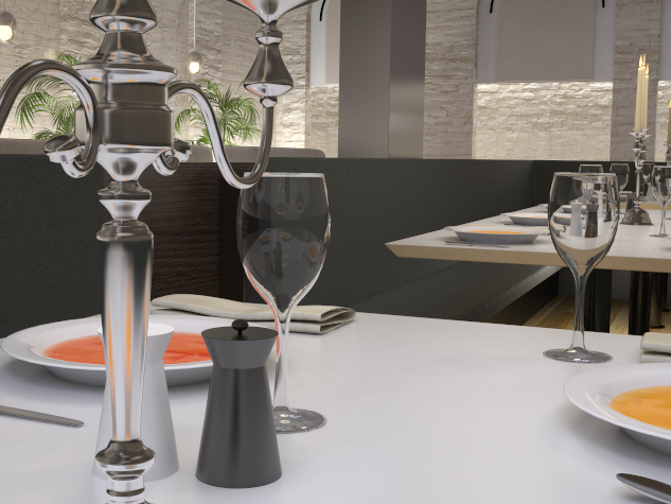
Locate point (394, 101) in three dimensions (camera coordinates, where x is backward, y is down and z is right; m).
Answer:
(-5.51, -0.88, 0.35)

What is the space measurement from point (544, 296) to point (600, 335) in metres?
5.26

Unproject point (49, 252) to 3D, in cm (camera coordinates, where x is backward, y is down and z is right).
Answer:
(-197, 0, -60)

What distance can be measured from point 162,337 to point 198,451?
0.41ft

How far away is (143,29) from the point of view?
1.48ft

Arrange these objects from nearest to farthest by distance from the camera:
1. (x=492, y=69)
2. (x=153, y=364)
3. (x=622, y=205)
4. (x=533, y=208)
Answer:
(x=153, y=364) → (x=533, y=208) → (x=622, y=205) → (x=492, y=69)

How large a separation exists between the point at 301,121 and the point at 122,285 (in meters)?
12.1

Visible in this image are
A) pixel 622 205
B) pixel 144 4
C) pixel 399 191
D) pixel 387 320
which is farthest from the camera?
pixel 622 205

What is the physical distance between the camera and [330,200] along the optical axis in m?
3.43

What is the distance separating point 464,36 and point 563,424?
11122 millimetres

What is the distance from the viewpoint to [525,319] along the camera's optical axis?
5.84m

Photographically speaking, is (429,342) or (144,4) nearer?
(144,4)

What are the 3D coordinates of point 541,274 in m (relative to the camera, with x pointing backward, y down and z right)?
(-4.87, 0.11, 1.06)

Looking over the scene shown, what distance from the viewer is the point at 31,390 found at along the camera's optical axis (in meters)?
0.96

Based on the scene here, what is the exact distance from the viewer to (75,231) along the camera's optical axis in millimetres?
2052

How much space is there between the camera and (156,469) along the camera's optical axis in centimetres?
71

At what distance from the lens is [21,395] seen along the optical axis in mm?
946

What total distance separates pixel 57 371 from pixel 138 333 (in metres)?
0.58

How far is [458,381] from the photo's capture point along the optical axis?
104 cm

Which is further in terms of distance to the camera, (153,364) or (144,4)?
(153,364)

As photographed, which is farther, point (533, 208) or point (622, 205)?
point (622, 205)

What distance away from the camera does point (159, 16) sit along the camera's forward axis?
9.54m

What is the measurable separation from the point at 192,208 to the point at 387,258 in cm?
136
